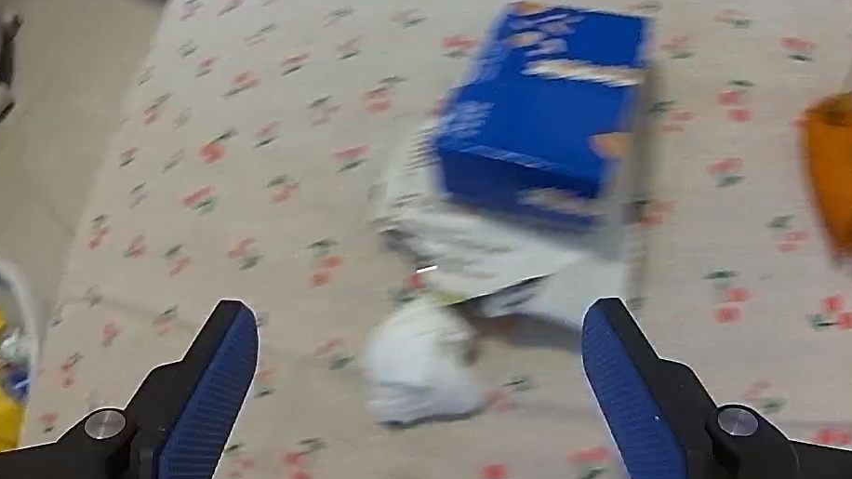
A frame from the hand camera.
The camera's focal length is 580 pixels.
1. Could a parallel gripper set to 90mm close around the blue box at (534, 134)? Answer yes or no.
yes
